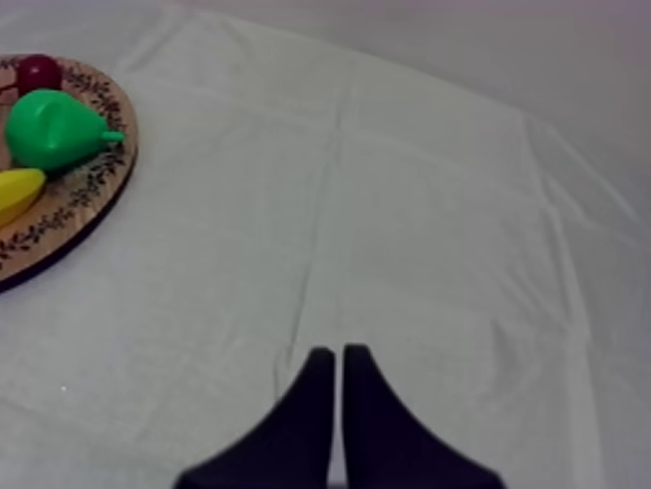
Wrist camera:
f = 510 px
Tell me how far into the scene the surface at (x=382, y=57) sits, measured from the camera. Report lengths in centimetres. ~60.6 centimetres
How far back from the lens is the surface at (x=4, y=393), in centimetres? ~23.7 centimetres
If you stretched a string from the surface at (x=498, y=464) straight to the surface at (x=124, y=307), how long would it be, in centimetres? ~24.7 centimetres
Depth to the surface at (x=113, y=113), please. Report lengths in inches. ~16.0 inches
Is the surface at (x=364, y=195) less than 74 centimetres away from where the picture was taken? yep
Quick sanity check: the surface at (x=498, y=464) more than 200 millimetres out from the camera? yep
